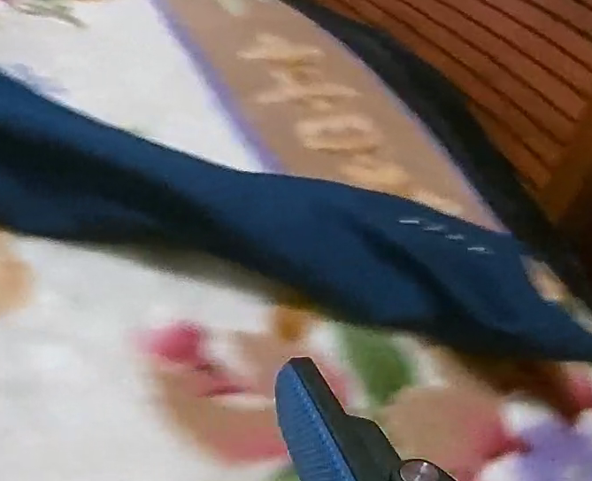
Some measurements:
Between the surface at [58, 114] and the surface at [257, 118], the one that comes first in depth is the surface at [58, 114].
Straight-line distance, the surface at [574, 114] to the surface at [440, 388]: 34.1 cm.
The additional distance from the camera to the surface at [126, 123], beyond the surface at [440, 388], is 13.2 cm.
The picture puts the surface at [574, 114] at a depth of 44.5 cm.
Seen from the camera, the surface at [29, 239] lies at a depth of 25.1 cm.
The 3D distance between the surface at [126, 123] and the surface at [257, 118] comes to 9.4 cm.
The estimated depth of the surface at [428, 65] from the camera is 54.9 cm.
